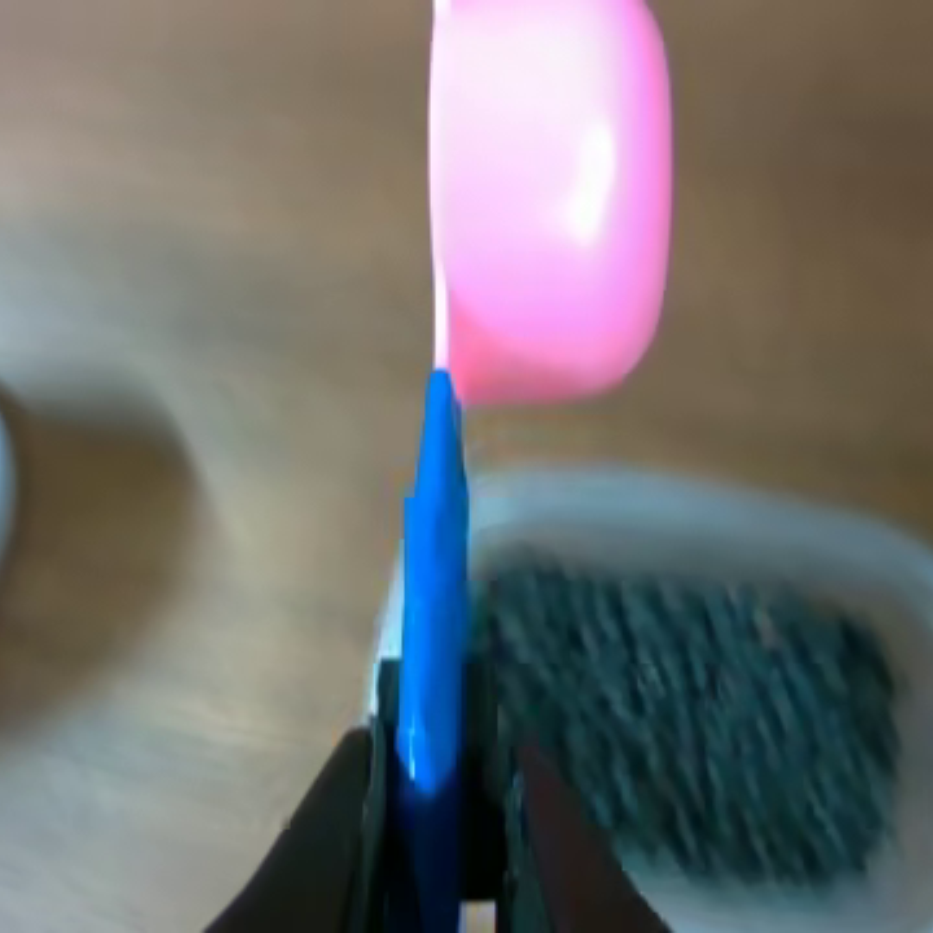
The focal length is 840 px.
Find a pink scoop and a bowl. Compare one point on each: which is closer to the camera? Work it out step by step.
Pink scoop: pixel (550, 73), depth ≈ 11.6 cm
Bowl: pixel (620, 519), depth ≈ 24.9 cm
Depths: 11.6 < 24.9
Answer: pink scoop
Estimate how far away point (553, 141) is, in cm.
11.6
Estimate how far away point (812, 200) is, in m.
0.347
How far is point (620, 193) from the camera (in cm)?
11.7
